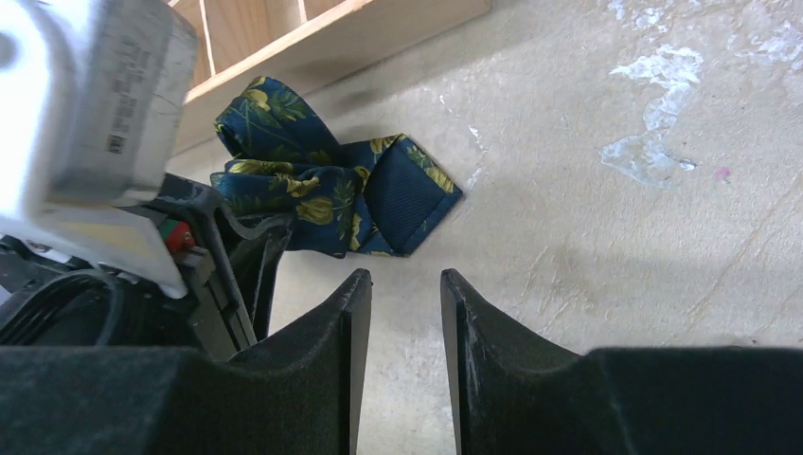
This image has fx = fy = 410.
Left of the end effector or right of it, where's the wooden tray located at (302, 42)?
The answer is left.

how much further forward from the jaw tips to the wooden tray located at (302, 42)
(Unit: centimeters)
12.6 cm from the fingertips.

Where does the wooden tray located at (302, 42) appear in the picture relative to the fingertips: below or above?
In the picture, the wooden tray located at (302, 42) is above the fingertips.

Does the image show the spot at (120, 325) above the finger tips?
No.

